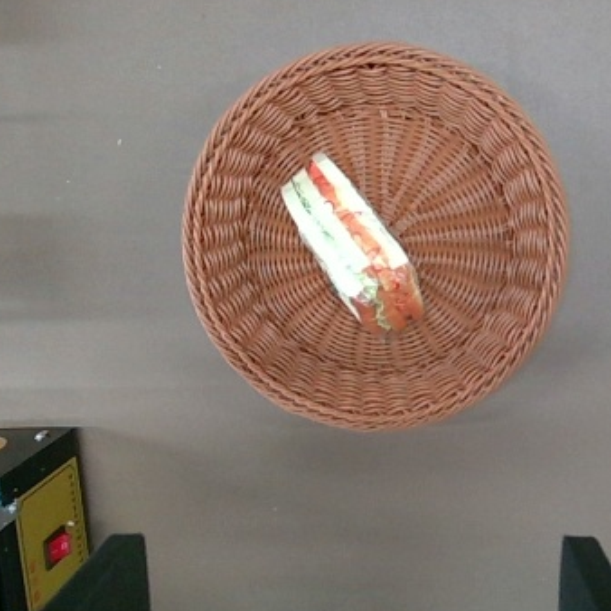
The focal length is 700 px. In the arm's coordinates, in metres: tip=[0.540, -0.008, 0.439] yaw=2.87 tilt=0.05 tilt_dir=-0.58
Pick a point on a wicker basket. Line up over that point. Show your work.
Wicker basket: at (440, 150)
Where the gripper would land: (414, 317)
Error right in the image ≈ 0.020 m
Error up in the image ≈ 0.126 m
Image right, in the arm's axes = (cos(yaw), sin(yaw)) = (cos(2.87), sin(2.87)) = (-0.963, 0.268)
Image up, in the arm's axes = (-sin(yaw), cos(yaw)) = (-0.268, -0.963)
Move = error right × image right + error up × image up = 0.020 × (-0.963, 0.268) + 0.126 × (-0.268, -0.963) = (-0.053, -0.116) m
Target = tip + move = (0.540, -0.008) + (-0.053, -0.116) = (0.487, -0.124) m
Length of the move = √((-0.053)² + (-0.116)²) = 0.128 m
Lined up already (within 0.02 m)? 0.128 ≥ 0.02, so no
